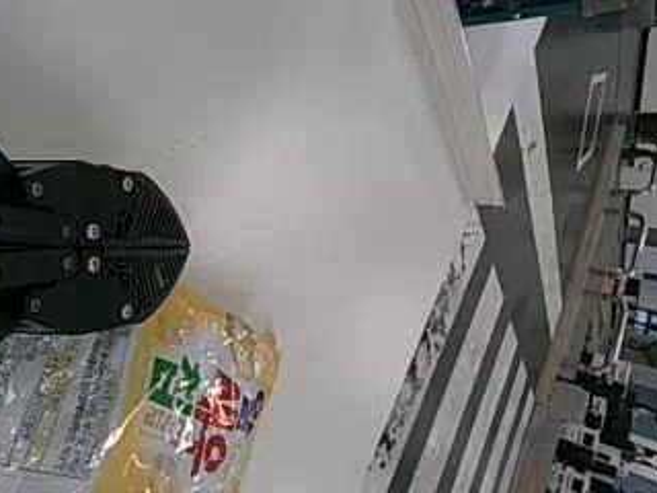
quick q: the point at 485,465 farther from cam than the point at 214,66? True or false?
True
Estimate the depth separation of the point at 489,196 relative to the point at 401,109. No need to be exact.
That's about 148 millimeters.
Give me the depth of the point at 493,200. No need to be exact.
I'd estimate 565 millimeters.
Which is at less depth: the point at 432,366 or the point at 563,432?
The closer one is the point at 432,366.
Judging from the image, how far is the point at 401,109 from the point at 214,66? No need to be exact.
That's roughly 211 millimeters.
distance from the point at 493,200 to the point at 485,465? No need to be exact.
I'd say 4361 millimeters.
